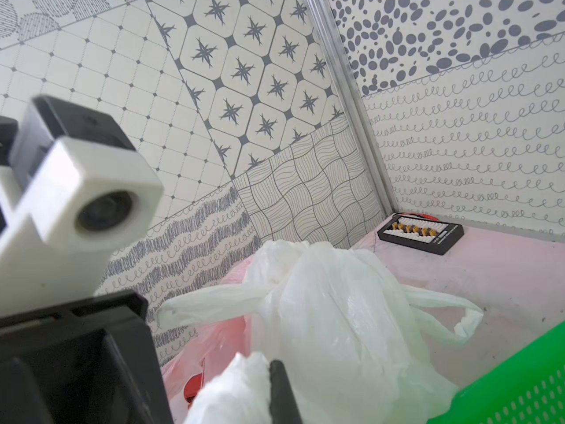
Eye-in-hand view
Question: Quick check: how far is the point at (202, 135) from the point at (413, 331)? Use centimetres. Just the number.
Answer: 47.3

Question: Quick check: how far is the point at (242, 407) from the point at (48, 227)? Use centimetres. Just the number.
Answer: 7.6

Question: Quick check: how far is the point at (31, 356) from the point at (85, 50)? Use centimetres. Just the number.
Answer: 52.7

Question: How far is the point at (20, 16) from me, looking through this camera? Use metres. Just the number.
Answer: 0.422

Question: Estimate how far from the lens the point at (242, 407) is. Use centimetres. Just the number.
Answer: 7.3

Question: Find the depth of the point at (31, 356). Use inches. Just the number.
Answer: 3.9

